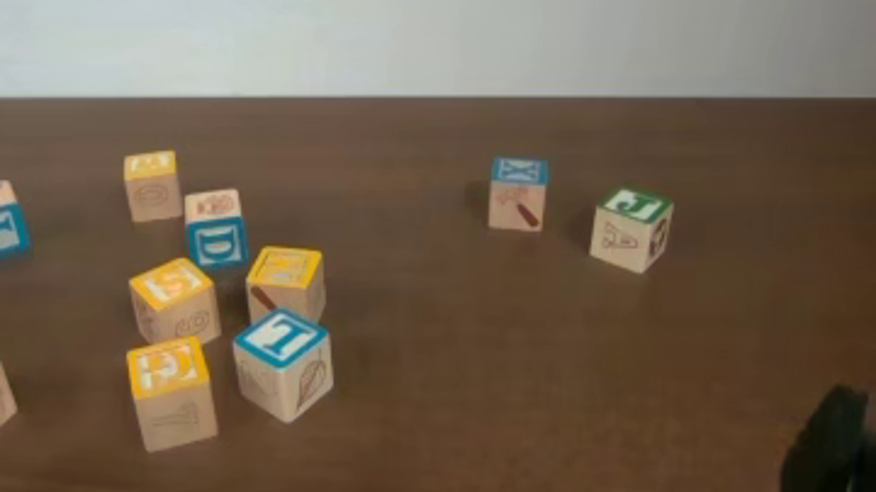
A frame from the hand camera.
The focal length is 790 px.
Give your best guess for how wide the block @ [169, 373] is.
30 mm

What's the depth of the block @ [169, 373] in this frame?
315 mm

